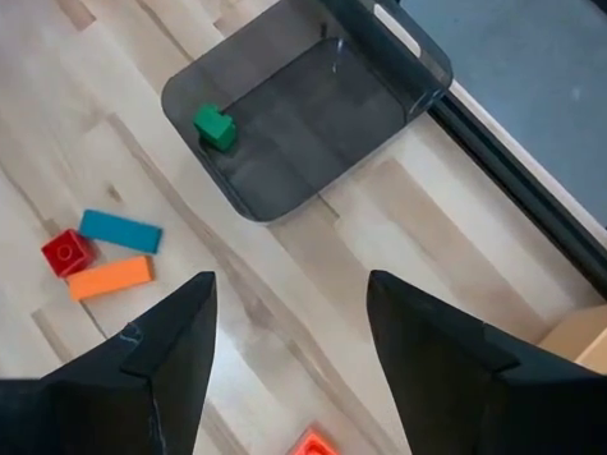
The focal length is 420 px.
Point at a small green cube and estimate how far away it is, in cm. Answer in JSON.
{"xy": [215, 124], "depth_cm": 35.9}
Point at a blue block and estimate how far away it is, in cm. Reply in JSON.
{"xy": [104, 226], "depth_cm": 37.6}
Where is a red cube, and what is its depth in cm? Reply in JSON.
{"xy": [69, 252], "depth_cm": 36.5}
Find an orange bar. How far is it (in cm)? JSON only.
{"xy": [109, 277], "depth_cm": 36.6}
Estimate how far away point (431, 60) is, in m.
0.317
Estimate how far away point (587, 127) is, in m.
1.214
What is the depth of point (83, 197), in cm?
39.5
